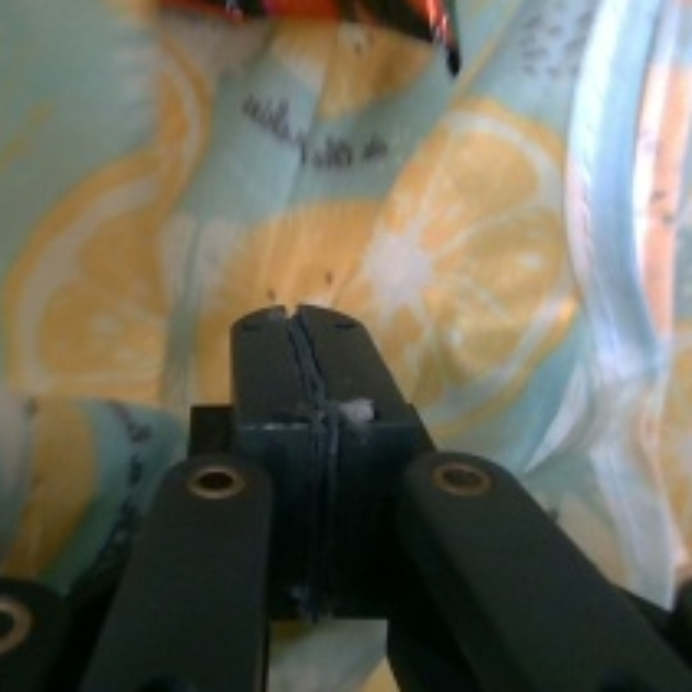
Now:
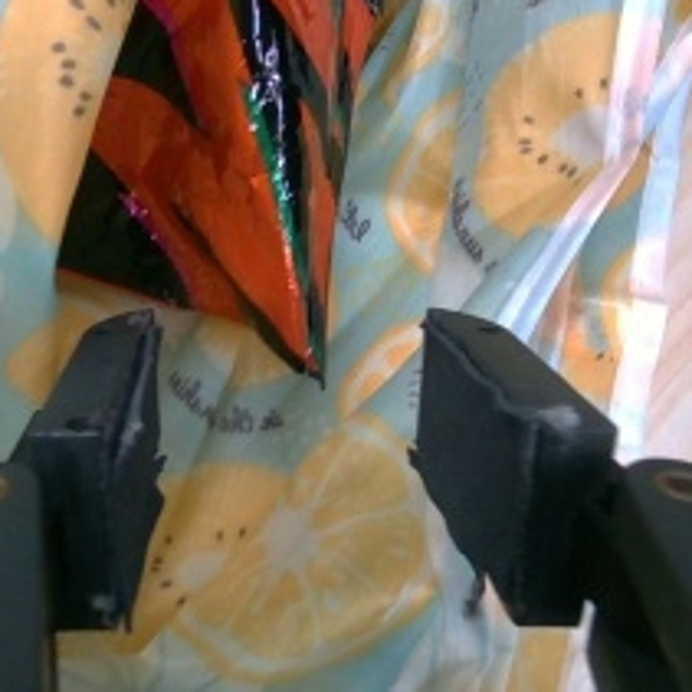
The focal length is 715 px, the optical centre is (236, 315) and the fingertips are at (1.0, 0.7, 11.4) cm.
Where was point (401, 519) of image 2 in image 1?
[531, 217]
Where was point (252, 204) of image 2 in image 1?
out of view
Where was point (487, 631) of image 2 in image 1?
[653, 343]
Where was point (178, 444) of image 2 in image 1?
[268, 180]
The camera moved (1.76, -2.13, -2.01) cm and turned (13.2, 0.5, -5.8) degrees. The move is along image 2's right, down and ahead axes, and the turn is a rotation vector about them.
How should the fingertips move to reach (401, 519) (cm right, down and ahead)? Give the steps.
Match in image 1: (531, 217)
Lens distortion: small
Without the rotation = (531, 217) rotated by (-13.2, -0.5, 5.8) degrees = (524, 412)
Shift in x = 524 − 401 = 123 px
Pixels from centre = 524 − 236 = 288 px
Depth = (focal length × move right − pixels from centre × move ahead) / shift = (715 × 1.76 − 288 × (-2.01)) / 123 = (1258.4 − (-578.88)) / 123 = 1837.28 / 123 = 14.9 cm
Right of the camera = (x − centre x) × depth / focal length = (401 − 236) × 14.9 / 715 = 3.4 cm
Down from the camera = (y − centre y) × depth / focal length = (519 − 315) × 14.9 / 715 = 4.3 cm
Offset = (right, down, depth) − fingertips = (3.4, 4.3, 14.9) − (1.0, 0.7, 11.4) = (2.4, 3.6, 3.5) cm
Would closing now pinch that exact spot? no
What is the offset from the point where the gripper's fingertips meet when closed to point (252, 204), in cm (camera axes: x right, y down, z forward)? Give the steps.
Match in image 1: out of view, so can't triangulate
Depth ≈ 12.1 cm
Right of the camera = (x − centre x) × depth / focal length = (252 − 236) × 12.1 / 715 = 0.3 cm
Down from the camera = (y − centre y) × depth / focal length = (204 − 315) × 12.1 / 715 = -1.9 cm
Offset = (right, down, depth) − fingertips = (0.3, -1.9, 12.1) − (1.0, 0.7, 11.4) = (-0.7, -2.6, 0.7) cm
Would closing now pinch that exact spot? no
